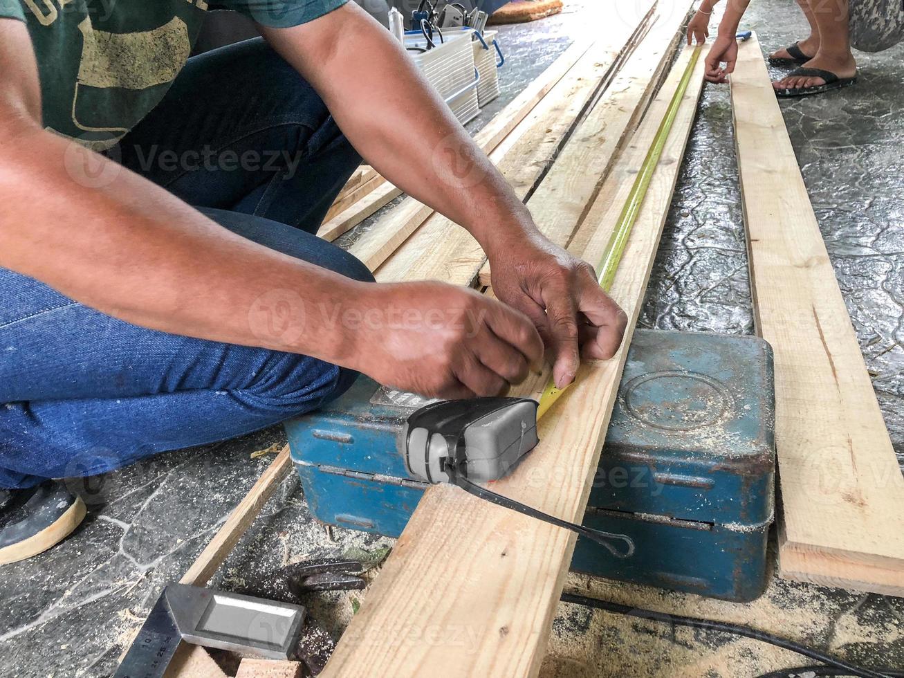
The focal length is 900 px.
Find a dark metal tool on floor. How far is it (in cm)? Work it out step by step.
Position in the image: (326, 577)
Edges: (288, 580), (360, 573)
Span in pixels = √((360 − 288)² + (580 − 573)²) = 72 px
True span ≈ 7.7 cm
Distance = focal length × true span ÷ span in pixels = 900 × 7.7 ÷ 72 = 96.2 cm
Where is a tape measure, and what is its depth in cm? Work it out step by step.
Position in the image: (629, 211)
Edges: (539, 417), (700, 45)
Span in pixels = √((700 − 539)² + (417 − 45)²) = 405 px
True span ≈ 57.0 cm
Distance = focal length × true span ÷ span in pixels = 900 × 57.0 ÷ 405 = 126.7 cm
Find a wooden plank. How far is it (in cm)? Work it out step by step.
Position in the image: (483, 140)
Edges: (350, 248), (588, 48)
Span in pixels = √((588 − 350)² + (248 − 48)²) = 311 px
True span ≈ 56.2 cm
Distance = focal length × true span ÷ span in pixels = 900 × 56.2 ÷ 311 = 162.6 cm
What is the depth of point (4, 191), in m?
0.734
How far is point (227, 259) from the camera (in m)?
0.769
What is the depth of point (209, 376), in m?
0.907
